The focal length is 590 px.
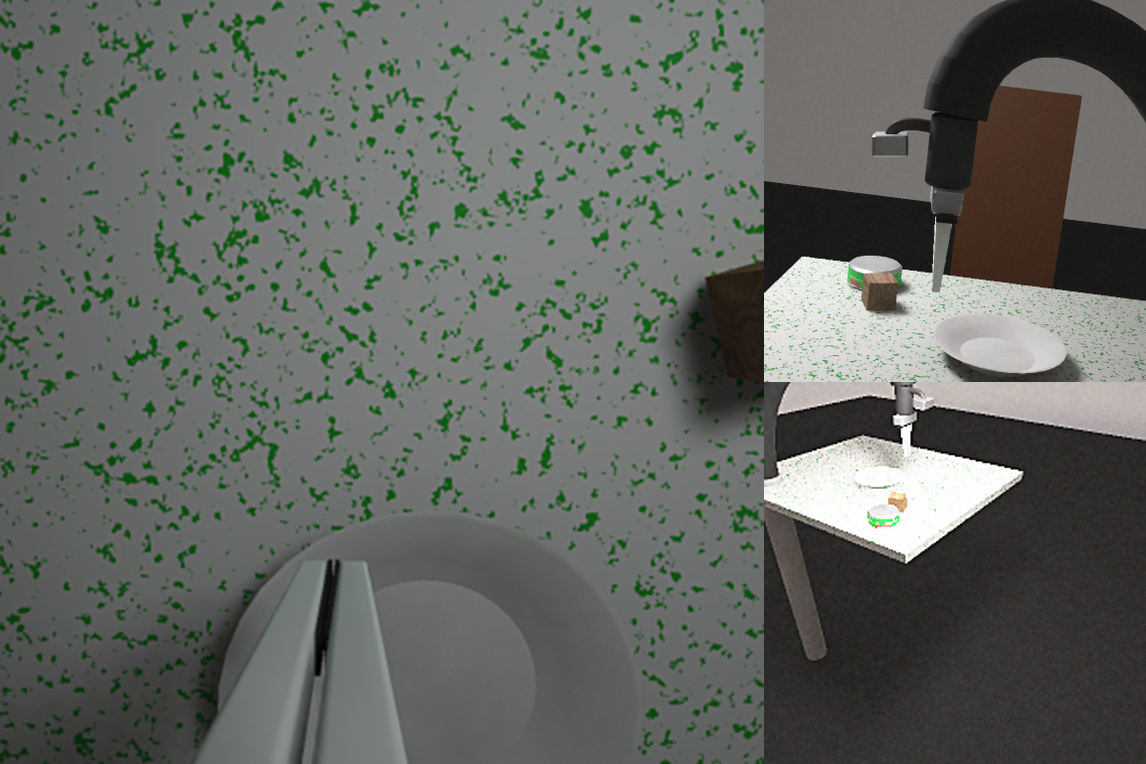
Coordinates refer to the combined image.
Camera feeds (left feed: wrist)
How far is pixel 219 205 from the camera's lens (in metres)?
0.236

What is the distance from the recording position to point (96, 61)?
23.0cm

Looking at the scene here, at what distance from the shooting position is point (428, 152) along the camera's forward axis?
23.5 cm

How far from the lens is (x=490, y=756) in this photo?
0.848 ft

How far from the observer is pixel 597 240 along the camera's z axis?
24.0 centimetres

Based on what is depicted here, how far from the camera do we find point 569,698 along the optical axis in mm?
250

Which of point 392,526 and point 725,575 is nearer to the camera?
point 392,526

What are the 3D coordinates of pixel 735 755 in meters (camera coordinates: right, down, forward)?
(0.155, 0.163, 0.264)

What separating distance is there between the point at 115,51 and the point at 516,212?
0.170 metres

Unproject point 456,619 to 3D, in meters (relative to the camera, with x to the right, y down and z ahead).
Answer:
(0.031, 0.101, 0.252)

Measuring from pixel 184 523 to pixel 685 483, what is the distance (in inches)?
8.29

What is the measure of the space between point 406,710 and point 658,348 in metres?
0.186

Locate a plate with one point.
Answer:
[479, 644]

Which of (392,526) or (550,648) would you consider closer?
(392,526)

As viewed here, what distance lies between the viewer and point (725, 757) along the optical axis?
10.41 inches

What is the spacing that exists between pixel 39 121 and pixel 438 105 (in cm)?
15.8

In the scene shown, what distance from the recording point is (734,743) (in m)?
0.264
